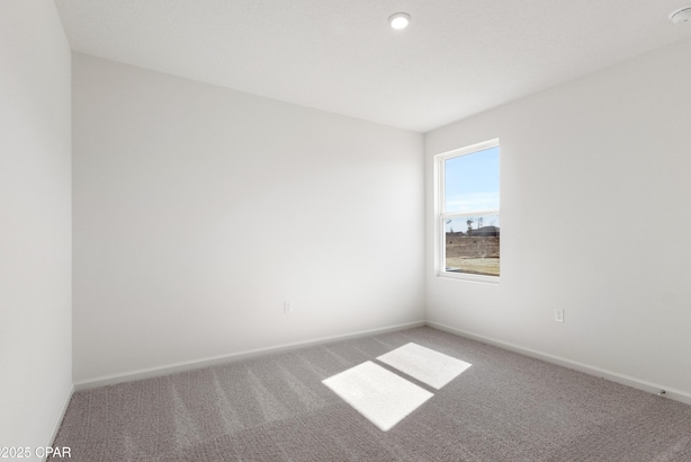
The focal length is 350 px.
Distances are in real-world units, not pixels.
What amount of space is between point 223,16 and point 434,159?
2.98m

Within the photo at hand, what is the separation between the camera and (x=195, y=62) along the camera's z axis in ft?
9.11

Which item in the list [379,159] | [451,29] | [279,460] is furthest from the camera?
[379,159]

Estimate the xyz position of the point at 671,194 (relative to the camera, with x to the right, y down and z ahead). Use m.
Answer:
(2.33, -0.26, 2.46)

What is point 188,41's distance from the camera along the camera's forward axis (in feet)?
8.18

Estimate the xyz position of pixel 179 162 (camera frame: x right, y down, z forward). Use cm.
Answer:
(-142, -58, 300)

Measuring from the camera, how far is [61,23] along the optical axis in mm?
2297

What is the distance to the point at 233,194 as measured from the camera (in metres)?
3.25

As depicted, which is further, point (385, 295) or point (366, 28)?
point (385, 295)

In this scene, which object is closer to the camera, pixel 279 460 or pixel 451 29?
pixel 279 460

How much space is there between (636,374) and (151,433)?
135 inches

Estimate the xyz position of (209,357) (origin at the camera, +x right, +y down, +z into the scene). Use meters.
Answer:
(-1.20, 1.13, 3.10)

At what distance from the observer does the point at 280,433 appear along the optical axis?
6.73 ft

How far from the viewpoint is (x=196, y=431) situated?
2.07m

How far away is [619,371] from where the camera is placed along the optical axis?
8.95 ft

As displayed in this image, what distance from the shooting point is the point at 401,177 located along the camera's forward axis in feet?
14.4

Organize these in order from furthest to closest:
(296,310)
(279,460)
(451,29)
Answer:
1. (296,310)
2. (451,29)
3. (279,460)

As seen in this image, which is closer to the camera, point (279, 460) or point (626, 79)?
point (279, 460)

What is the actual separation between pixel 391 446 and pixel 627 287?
2.23 m

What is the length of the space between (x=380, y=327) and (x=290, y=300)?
4.07 ft

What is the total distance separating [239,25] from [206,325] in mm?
2382

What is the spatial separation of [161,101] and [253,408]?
8.27 ft

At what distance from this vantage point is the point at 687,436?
198cm
